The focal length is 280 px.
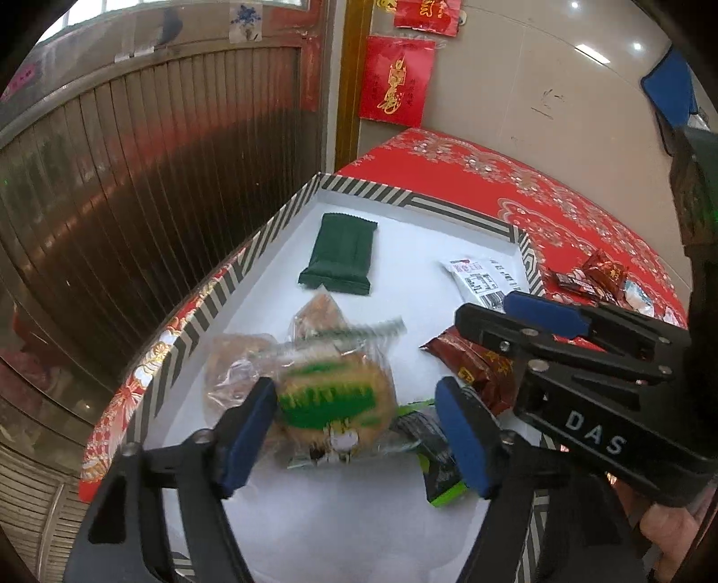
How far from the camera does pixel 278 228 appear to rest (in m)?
0.21

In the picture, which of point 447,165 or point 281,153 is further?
point 281,153

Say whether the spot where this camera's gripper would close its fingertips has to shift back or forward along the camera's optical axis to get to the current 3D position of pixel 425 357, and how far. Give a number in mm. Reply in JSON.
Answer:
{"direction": "forward", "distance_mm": 46}

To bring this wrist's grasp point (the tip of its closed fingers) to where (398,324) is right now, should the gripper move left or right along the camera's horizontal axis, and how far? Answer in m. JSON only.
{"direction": "right", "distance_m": 0.030}

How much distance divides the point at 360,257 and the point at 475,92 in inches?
24.22

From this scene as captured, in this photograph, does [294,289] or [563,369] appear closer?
[563,369]

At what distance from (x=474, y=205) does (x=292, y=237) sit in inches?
9.56

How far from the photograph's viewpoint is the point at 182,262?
0.40 metres

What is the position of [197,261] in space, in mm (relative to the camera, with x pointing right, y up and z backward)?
(-284, 84, -433)

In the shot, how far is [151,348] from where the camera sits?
0.526 feet

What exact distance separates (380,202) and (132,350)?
436mm

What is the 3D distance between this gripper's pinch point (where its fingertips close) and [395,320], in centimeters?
7.0

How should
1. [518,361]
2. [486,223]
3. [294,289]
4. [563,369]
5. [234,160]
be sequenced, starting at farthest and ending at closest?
[234,160]
[486,223]
[294,289]
[518,361]
[563,369]

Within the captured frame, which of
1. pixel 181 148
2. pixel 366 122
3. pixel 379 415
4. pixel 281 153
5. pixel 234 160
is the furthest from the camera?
pixel 366 122

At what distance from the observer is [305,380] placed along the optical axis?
106 mm

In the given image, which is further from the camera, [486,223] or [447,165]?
[447,165]

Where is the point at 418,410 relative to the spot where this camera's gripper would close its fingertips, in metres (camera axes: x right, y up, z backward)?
(0.035, -0.020, -0.009)

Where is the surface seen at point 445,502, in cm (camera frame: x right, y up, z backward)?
(4.6, -9.8, -10.8)

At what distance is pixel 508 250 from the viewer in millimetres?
251

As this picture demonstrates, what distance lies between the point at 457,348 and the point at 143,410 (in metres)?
0.18

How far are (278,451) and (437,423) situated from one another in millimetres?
81

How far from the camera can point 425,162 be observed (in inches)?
15.83

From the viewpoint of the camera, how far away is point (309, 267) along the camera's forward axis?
0.673 feet

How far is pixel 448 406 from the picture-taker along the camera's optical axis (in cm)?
9.6

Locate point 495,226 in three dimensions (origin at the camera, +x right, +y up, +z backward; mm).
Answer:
(140, 82, -239)

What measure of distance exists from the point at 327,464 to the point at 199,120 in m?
0.46

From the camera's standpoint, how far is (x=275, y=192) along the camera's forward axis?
568 millimetres
